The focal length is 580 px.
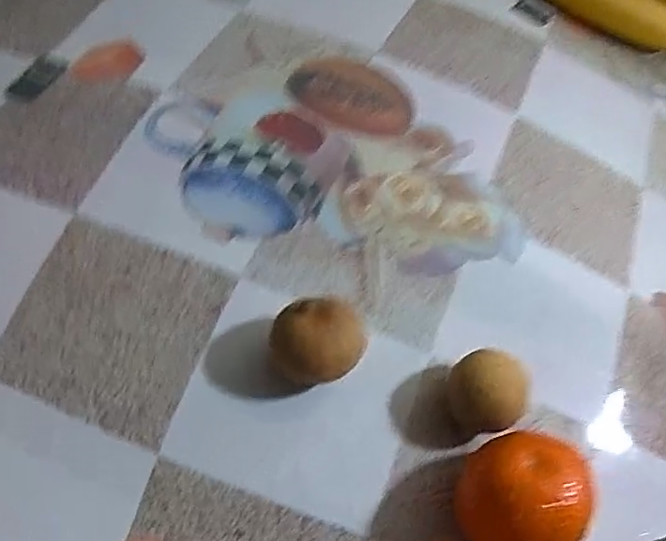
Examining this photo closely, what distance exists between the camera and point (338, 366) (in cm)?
15.8

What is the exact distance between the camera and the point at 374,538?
153 millimetres

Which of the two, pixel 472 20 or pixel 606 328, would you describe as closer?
pixel 606 328

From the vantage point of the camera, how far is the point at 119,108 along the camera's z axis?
21.3cm

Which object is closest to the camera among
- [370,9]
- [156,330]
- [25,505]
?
[25,505]

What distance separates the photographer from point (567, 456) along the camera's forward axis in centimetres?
14.2

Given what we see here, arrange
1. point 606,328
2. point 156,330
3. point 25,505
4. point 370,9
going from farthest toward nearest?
point 370,9, point 606,328, point 156,330, point 25,505

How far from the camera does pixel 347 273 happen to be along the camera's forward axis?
193 millimetres

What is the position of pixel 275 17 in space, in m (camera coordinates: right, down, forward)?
(-0.030, -0.118, 0.248)

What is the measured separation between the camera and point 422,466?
16.5 cm

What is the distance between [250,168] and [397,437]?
0.354 feet

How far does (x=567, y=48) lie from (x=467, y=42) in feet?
0.196

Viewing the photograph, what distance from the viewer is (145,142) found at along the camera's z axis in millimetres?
207

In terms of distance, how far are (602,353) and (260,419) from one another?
12.4cm

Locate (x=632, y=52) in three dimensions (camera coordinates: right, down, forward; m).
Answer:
(0.163, -0.140, 0.291)

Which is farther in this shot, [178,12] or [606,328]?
[178,12]

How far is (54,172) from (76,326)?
0.065 m

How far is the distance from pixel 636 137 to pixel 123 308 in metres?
0.238

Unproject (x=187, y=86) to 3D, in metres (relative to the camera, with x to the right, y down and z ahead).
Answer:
(-0.060, -0.077, 0.222)

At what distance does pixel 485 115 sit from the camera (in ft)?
0.779

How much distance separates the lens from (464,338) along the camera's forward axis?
0.187 meters

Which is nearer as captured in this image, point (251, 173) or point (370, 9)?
point (251, 173)

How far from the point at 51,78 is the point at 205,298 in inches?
5.17
